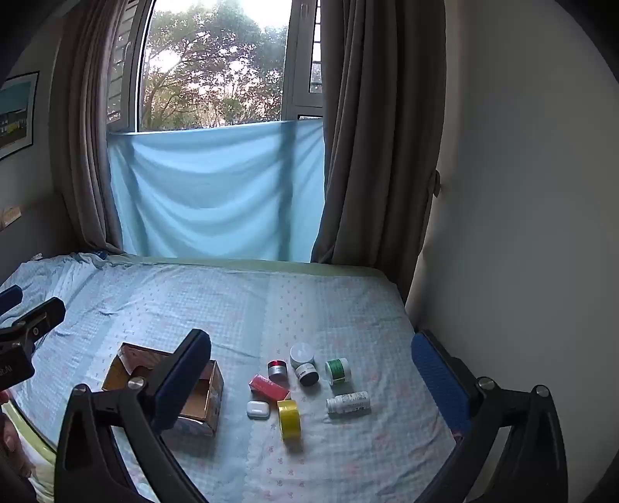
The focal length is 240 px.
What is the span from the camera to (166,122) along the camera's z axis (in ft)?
2.969

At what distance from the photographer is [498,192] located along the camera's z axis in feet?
1.631

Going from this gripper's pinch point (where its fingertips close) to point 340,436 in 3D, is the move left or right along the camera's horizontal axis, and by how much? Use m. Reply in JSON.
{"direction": "right", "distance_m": 0.071}

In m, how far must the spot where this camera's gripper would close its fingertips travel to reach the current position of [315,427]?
0.487

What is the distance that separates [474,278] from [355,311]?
425 mm

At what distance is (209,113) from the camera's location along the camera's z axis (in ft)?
2.980

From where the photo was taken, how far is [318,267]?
1010 millimetres

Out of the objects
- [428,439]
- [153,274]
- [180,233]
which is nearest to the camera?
[428,439]

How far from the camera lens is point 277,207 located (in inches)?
45.10

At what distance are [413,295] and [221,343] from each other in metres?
0.853

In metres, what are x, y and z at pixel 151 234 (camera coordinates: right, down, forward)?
(-0.943, -0.173, 1.179)

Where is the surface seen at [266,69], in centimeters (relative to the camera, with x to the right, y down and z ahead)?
(-19.9, -89.8, 81.0)

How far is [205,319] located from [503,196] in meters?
0.999

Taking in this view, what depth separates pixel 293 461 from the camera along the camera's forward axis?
38.7 cm

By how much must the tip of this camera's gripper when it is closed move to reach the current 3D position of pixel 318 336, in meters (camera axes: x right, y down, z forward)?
(0.026, 0.188, 0.579)

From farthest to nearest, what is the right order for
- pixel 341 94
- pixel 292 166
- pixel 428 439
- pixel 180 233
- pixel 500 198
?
pixel 180 233 → pixel 292 166 → pixel 341 94 → pixel 500 198 → pixel 428 439

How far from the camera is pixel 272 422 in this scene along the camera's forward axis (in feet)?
1.548

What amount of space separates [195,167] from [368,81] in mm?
862

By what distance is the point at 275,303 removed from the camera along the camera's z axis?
32.33 inches

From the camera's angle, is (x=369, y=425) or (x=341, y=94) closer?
(x=369, y=425)

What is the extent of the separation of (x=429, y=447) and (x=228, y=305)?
764 millimetres

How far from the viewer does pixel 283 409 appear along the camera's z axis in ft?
1.428

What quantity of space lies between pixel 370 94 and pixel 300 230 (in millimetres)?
746

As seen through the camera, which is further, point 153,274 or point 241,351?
point 153,274

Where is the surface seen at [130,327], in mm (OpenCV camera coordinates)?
(-633, 226, 639)

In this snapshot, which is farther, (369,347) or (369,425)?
(369,347)

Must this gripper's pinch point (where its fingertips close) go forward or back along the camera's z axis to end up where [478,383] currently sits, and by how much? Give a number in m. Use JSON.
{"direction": "back", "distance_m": 0.063}
